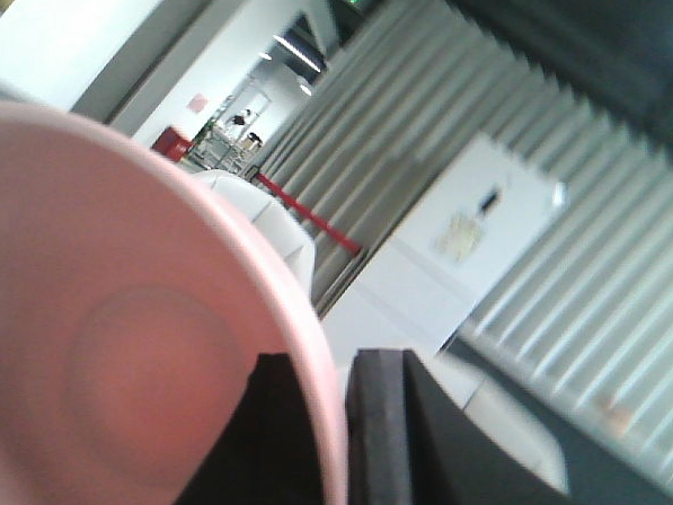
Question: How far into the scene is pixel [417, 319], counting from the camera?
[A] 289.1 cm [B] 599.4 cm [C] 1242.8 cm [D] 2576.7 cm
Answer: [A] 289.1 cm

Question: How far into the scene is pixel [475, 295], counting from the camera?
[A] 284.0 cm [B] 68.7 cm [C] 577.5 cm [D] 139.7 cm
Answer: [A] 284.0 cm

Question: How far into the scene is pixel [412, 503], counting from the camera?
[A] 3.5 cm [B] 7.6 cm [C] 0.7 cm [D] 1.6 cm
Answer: [B] 7.6 cm

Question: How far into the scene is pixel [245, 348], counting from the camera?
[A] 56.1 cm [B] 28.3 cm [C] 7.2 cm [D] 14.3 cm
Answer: [D] 14.3 cm

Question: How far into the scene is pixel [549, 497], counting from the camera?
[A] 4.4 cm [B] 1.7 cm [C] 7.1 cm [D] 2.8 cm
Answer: [C] 7.1 cm

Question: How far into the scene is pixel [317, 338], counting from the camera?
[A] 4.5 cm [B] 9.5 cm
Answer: [B] 9.5 cm

